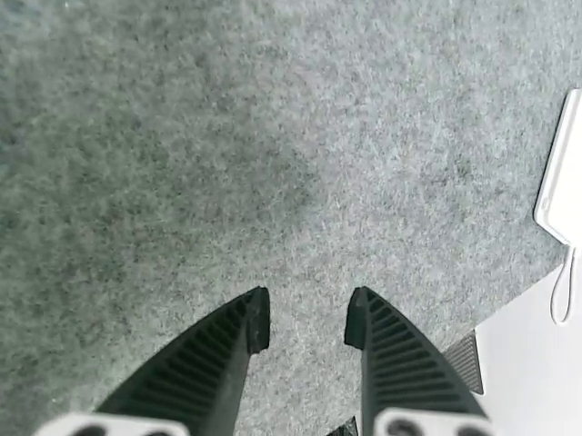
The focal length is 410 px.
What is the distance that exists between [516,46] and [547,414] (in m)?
0.586

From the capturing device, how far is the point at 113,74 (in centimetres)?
13.8

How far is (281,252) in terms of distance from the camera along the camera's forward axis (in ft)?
0.606

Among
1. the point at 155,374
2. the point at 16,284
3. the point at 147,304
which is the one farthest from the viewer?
the point at 147,304

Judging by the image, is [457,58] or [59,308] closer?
[59,308]

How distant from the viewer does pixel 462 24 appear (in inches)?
8.50

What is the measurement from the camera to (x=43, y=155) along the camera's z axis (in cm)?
13.2

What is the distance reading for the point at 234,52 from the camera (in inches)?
6.20

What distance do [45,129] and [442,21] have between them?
0.610 feet

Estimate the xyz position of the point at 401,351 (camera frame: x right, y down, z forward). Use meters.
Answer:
(0.025, 0.032, 0.099)

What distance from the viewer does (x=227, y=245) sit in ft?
0.560

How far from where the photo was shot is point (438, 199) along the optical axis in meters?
0.233

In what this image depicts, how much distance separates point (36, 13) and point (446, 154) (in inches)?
7.69

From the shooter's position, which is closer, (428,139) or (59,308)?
(59,308)

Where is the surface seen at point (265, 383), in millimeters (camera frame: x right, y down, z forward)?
(-15, 77, 192)

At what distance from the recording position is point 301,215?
0.612 feet

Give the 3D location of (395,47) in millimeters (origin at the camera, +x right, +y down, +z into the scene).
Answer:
(47, -81, 196)

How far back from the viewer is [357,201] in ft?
0.663

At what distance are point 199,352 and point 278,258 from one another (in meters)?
0.089

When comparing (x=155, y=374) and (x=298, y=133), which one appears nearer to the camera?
(x=155, y=374)

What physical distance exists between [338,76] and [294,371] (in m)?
0.140

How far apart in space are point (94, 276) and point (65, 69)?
70 mm

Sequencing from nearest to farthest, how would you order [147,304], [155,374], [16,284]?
[155,374] → [16,284] → [147,304]
